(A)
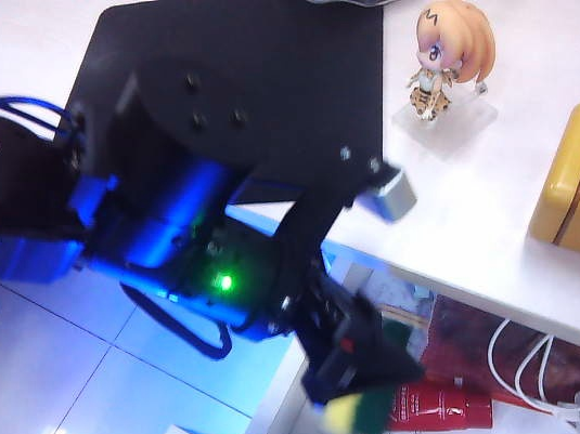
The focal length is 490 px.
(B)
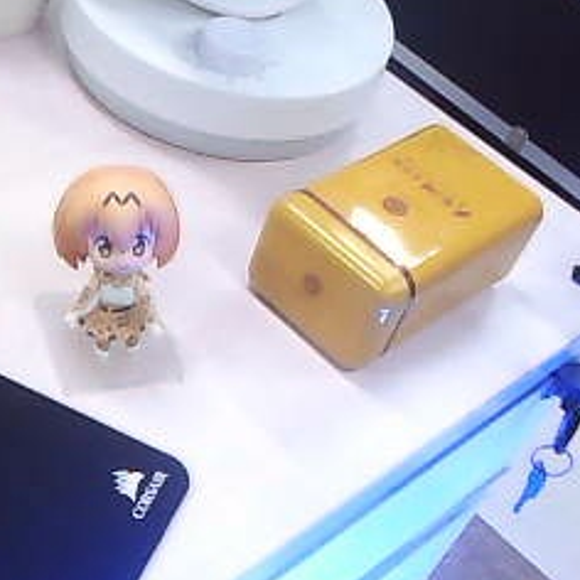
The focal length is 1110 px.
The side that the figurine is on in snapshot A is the right.
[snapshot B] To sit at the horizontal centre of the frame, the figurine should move right.
